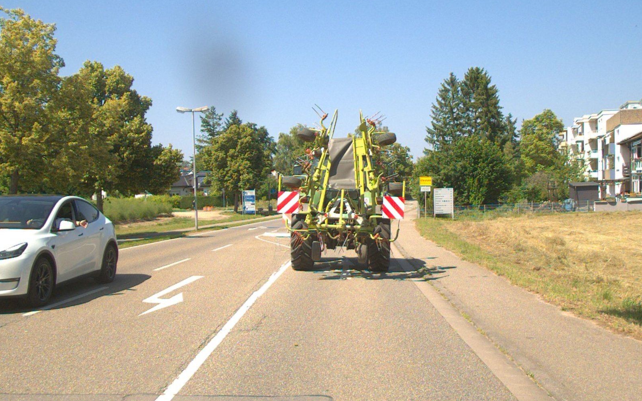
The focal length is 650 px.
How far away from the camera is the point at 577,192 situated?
4871cm

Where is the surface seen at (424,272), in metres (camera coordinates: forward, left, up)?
(14.84, -2.40, -1.57)

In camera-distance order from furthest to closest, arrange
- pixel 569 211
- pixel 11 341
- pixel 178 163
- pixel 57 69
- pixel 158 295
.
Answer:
pixel 569 211 → pixel 178 163 → pixel 57 69 → pixel 158 295 → pixel 11 341

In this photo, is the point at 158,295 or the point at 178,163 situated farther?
the point at 178,163

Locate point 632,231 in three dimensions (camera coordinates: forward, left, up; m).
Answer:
(33.12, -16.10, -1.51)

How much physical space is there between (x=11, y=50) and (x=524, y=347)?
22863 mm

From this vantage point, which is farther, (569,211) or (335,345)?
(569,211)

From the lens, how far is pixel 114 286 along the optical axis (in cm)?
1216

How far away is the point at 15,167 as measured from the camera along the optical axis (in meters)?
23.0

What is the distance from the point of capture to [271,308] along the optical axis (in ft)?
31.8

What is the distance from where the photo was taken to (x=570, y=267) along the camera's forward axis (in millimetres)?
17942

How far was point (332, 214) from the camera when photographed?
42.9 feet

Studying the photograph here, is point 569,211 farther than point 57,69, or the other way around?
point 569,211

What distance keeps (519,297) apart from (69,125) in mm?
22255

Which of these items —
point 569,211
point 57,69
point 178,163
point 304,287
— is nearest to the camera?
point 304,287

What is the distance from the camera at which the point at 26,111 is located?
24.2 metres

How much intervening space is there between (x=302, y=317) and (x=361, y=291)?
2.84 m

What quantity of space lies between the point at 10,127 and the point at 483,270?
17292mm

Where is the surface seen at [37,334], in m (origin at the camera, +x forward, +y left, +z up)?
(7.78, 3.36, -1.52)

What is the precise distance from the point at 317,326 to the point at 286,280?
4997 mm

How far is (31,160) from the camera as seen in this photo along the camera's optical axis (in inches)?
917

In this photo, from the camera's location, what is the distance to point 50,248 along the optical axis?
1022cm

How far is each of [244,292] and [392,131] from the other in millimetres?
4537
